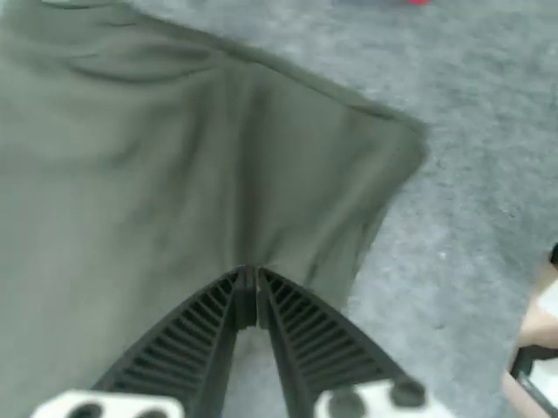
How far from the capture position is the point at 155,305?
200mm

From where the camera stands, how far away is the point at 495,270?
181 mm

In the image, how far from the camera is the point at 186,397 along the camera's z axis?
0.256 ft

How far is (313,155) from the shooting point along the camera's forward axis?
0.19m

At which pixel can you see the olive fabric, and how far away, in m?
(132, 157), 0.200 m

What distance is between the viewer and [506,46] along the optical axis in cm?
18.0

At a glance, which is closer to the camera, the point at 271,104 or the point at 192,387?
the point at 192,387

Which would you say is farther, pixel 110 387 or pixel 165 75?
pixel 165 75

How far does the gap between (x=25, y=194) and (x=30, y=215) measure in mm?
11

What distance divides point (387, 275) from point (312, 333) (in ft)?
0.33

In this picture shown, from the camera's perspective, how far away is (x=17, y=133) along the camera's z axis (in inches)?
8.14

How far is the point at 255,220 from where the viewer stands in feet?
0.63

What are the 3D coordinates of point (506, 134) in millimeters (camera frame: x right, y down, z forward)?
(104, -34, 180)

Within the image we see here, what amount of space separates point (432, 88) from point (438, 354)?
12.5 centimetres

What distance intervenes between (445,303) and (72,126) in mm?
204

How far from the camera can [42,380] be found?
208 mm

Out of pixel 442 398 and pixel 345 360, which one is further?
pixel 442 398

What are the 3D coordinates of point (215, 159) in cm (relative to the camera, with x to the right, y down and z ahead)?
(-3.1, -2.5, 19.8)
